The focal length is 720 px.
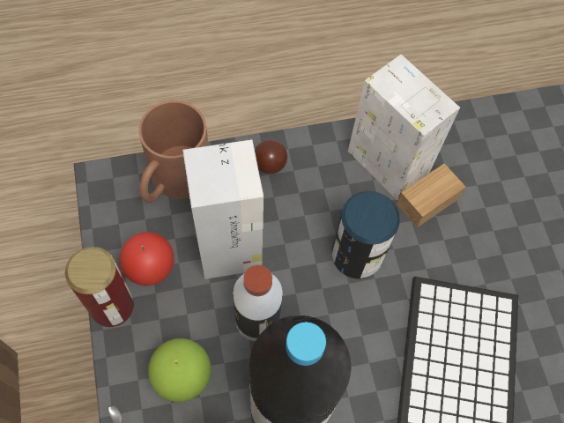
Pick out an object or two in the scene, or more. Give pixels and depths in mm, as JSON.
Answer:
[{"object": "can", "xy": [100, 286], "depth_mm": 745}, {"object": "box", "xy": [226, 206], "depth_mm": 714}, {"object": "bottle", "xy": [298, 371], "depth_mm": 565}]

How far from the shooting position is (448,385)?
83.0 cm

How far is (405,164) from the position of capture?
0.869 metres

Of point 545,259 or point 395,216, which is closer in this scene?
point 395,216

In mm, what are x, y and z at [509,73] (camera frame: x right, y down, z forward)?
(658, -398, 2068)

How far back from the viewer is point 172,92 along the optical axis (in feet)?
6.563

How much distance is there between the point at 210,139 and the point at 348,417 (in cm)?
122.5

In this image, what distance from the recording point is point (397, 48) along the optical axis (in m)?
2.093

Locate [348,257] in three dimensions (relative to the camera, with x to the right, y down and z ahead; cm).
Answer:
(7.9, 5.5, 84.6)

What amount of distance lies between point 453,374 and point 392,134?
29.0 centimetres

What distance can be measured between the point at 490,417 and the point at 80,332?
1.142 meters

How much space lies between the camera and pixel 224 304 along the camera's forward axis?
87.9 cm

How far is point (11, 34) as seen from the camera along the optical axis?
6.776ft

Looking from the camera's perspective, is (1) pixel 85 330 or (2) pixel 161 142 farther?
(1) pixel 85 330

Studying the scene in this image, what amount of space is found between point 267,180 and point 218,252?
6.67 inches

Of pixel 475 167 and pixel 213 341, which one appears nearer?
pixel 213 341

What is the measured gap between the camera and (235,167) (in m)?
0.721

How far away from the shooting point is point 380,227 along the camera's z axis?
31.34 inches
